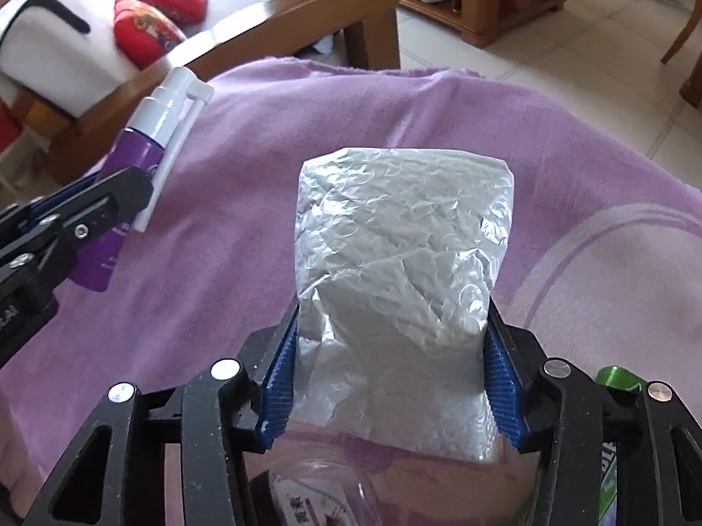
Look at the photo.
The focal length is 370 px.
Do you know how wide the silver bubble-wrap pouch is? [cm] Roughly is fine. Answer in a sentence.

To fit around the silver bubble-wrap pouch, the fingers should spread 5 cm.

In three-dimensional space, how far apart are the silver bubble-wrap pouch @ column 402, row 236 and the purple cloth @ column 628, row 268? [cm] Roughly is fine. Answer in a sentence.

The 3D distance between the silver bubble-wrap pouch @ column 402, row 236 and the purple cloth @ column 628, row 268 comes to 10 cm.

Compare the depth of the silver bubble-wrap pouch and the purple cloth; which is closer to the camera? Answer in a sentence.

For the silver bubble-wrap pouch versus the purple cloth, closer to the camera is the silver bubble-wrap pouch.

